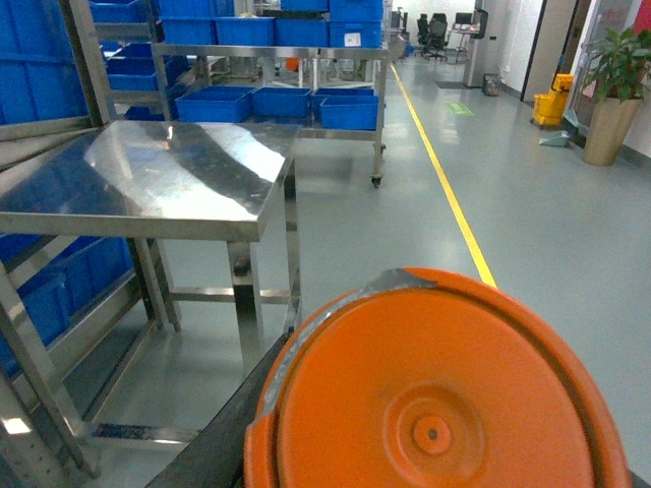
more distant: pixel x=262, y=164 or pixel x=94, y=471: Pixel x=94, y=471
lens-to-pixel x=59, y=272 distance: 110.5 cm
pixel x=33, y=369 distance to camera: 85.0 cm
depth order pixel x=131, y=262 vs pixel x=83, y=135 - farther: Pixel x=131, y=262
